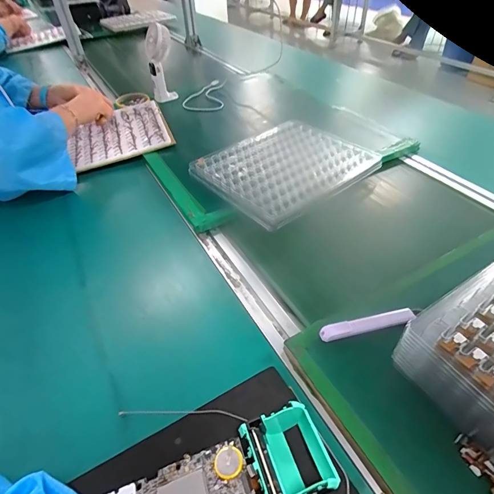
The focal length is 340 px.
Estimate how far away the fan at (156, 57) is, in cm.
88.5
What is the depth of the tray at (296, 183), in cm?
64.1
